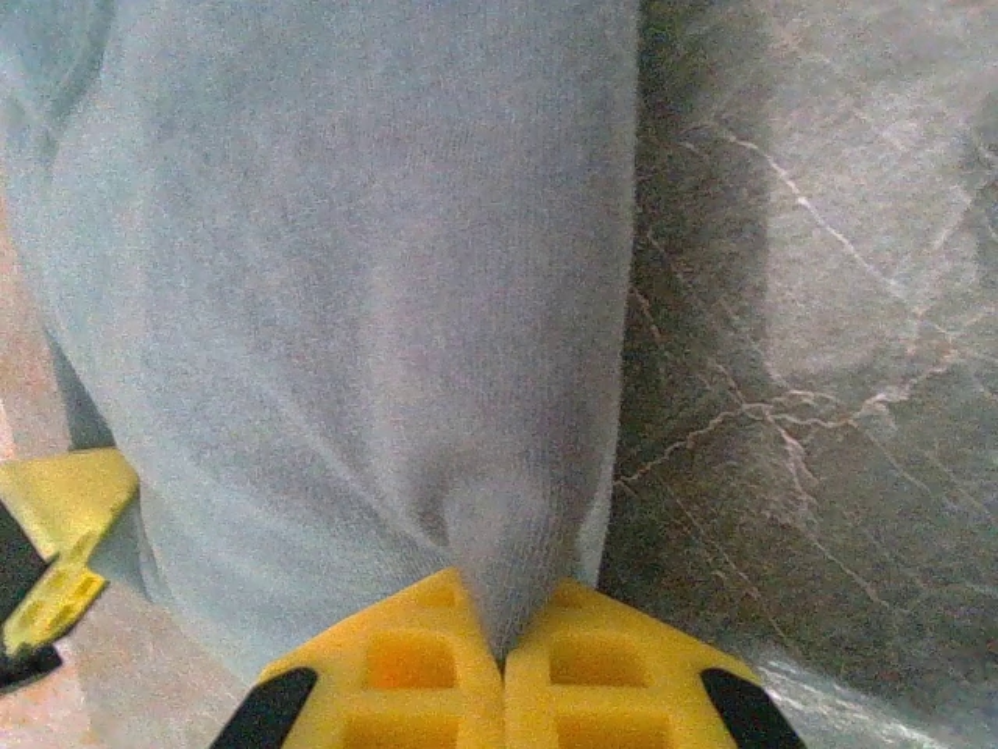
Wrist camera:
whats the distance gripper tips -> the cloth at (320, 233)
roughly 72 mm
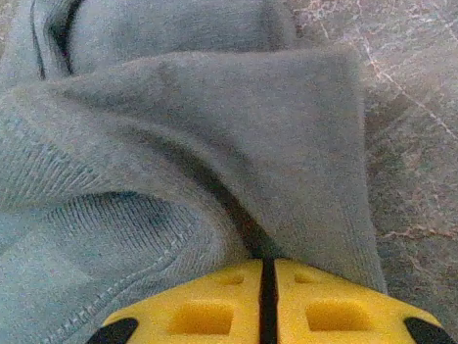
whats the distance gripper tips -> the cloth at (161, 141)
roughly 42 mm
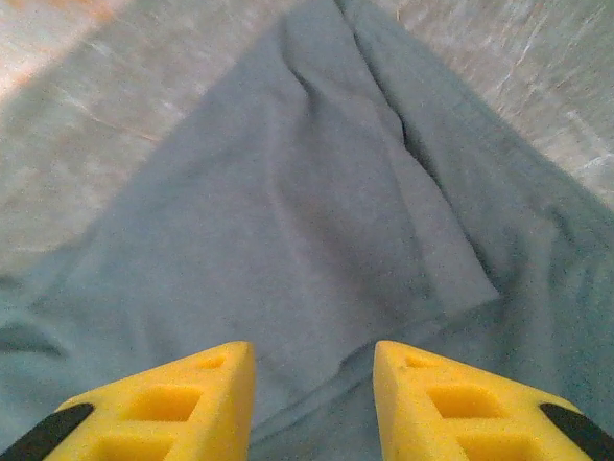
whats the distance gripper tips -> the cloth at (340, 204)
roughly 96 mm
